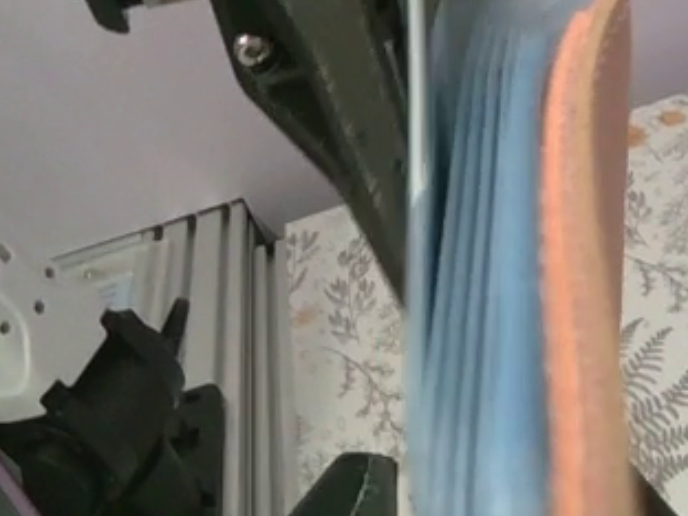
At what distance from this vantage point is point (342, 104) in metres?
0.119

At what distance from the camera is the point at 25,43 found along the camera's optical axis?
0.722 m

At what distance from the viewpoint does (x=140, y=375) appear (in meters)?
0.501

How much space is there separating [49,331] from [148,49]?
33.0 cm

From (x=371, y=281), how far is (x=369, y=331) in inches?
1.98

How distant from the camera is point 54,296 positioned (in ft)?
1.538

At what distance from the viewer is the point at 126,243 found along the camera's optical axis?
832mm

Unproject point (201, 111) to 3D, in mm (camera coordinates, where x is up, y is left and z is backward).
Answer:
(118, 110, -768)

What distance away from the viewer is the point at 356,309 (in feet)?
2.216

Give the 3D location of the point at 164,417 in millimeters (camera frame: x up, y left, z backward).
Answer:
(-81, 90, -517)

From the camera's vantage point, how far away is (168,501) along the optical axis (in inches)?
21.25

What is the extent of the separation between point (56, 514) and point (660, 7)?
1.830 feet

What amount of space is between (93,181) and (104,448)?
1.206 feet

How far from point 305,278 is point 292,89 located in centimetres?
56.7

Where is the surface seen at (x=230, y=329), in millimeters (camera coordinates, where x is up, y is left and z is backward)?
(-49, 78, -702)

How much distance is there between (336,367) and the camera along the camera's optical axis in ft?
2.104

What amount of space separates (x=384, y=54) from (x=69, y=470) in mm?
401

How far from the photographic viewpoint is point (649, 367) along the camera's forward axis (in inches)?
21.59
